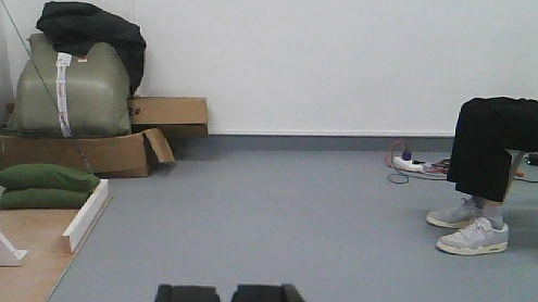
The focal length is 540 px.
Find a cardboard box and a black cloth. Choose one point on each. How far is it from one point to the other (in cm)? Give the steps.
Cardboard box: pixel (178, 116), depth ≈ 307.6 cm
Black cloth: pixel (75, 25), depth ≈ 291.0 cm
Offset across the image ≈ 71.5 cm
Depth offset = 307.6 - 291.0 = 16.6 cm
Distance = sqrt(offset across the image^2 + depth offset^2) = sqrt(71.5^2 + 16.6^2) = 73.4 cm
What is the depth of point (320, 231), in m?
2.29
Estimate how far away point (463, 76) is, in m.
3.24
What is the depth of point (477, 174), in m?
2.14
